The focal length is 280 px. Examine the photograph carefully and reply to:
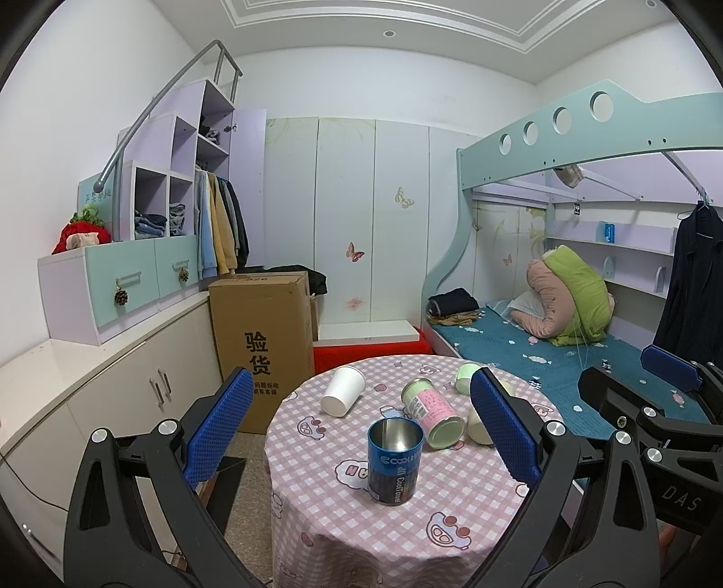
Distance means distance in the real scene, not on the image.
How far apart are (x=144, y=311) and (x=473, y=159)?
198.2 centimetres

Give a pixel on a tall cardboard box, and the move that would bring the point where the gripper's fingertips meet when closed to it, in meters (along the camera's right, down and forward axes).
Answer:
(265,343), offset (-0.443, 0.206, 1.071)

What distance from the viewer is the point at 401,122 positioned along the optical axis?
1.74 meters

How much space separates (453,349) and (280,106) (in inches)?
77.90

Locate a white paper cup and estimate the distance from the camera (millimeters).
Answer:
(343, 396), 482 millimeters

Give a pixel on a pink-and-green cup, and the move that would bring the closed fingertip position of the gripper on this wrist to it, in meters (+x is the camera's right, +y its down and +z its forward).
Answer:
[431,412], offset (0.110, 0.157, 0.269)

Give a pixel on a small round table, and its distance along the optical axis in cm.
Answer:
[388,516], 26.4 cm

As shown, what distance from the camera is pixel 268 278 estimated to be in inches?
49.44

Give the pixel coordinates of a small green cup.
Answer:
[465, 376]

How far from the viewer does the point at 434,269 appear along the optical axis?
195.5 cm

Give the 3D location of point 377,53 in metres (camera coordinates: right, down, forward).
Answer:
(0.120, -1.885, 1.598)

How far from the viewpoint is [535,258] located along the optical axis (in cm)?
203.2

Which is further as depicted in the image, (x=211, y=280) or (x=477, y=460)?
(x=211, y=280)

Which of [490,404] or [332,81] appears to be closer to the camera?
[490,404]

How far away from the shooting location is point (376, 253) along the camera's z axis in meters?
1.91

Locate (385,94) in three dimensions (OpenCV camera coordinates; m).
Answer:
(0.176, -1.462, 1.686)

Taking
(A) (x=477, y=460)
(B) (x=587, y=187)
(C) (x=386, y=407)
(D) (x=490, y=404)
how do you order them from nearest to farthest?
(D) (x=490, y=404), (A) (x=477, y=460), (C) (x=386, y=407), (B) (x=587, y=187)

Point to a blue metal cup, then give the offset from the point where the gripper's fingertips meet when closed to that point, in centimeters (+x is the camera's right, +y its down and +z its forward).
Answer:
(395, 458), offset (3.7, 14.9, 13.2)

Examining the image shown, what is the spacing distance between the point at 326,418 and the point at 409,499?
9.17 inches

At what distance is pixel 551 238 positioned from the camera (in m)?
1.90

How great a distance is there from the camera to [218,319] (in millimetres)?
1152

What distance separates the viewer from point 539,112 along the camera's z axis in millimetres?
870

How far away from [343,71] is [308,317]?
1801 millimetres
